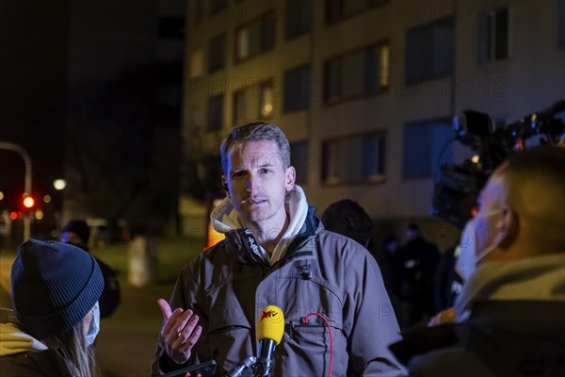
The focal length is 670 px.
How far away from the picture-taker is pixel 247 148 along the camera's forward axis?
8.14 ft

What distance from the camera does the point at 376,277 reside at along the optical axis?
93.2 inches

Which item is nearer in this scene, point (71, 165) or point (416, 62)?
point (416, 62)

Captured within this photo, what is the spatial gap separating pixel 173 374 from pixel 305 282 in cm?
64

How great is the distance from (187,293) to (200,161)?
1898 cm

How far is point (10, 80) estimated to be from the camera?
10.0 m

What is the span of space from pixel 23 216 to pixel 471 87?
388 inches

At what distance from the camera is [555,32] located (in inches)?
458

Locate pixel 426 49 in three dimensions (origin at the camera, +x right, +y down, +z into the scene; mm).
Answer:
(3561, -3444, 16625)

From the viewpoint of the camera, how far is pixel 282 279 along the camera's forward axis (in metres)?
2.34

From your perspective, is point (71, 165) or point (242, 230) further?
point (71, 165)

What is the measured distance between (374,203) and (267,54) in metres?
6.99

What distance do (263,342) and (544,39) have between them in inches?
456

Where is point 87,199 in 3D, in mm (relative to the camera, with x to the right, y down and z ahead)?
(-7718, 428, 26484)

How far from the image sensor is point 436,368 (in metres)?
1.34

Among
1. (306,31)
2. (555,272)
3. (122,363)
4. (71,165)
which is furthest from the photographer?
(71,165)

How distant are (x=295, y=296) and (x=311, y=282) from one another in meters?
0.07

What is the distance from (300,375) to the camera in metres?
2.22

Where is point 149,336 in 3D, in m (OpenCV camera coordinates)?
(-1.91, 2.11, 9.59)

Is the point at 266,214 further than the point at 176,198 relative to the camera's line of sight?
No

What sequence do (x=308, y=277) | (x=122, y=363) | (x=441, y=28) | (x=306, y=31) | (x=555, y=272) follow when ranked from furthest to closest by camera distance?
(x=306, y=31)
(x=441, y=28)
(x=122, y=363)
(x=308, y=277)
(x=555, y=272)

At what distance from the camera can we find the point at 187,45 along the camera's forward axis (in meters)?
25.1

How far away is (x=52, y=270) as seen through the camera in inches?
71.1
